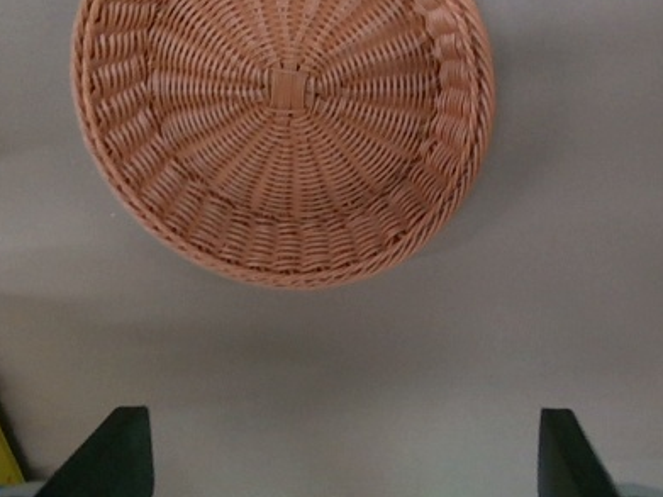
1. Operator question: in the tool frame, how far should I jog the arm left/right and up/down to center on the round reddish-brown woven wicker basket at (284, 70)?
The gripper should go 0.07 m left and 0.10 m up.
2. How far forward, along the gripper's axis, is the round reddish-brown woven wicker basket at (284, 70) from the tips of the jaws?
0.35 m in the pointing direction.
